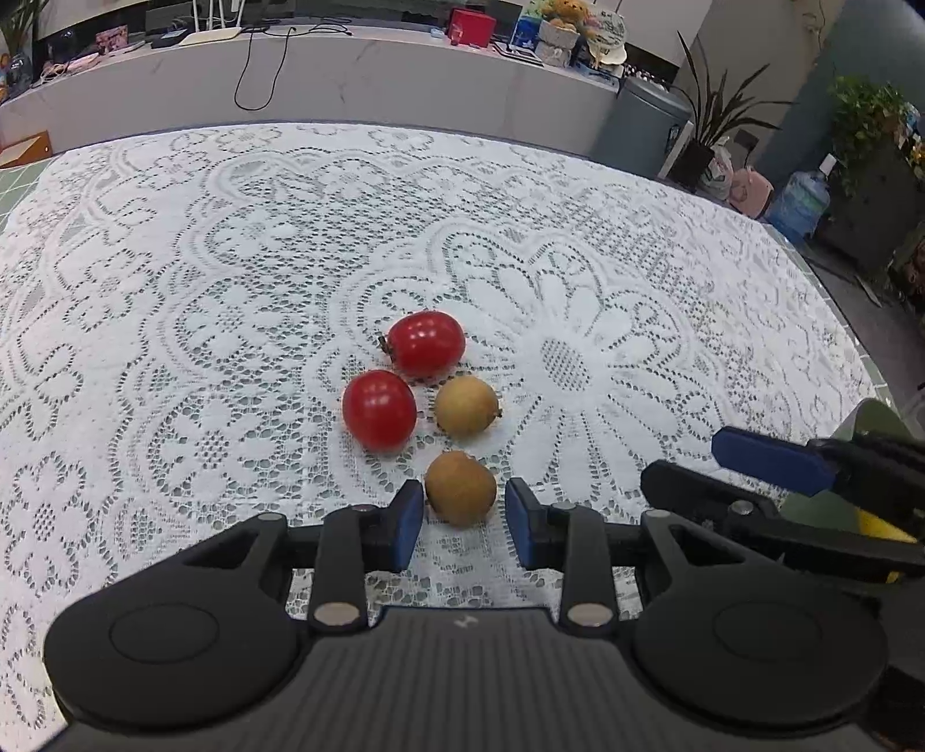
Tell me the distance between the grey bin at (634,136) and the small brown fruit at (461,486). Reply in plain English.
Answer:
Looks like 145.6 cm.
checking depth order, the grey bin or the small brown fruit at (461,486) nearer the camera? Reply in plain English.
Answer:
Looks like the small brown fruit.
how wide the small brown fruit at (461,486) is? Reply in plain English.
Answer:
It's about 2.8 cm across.
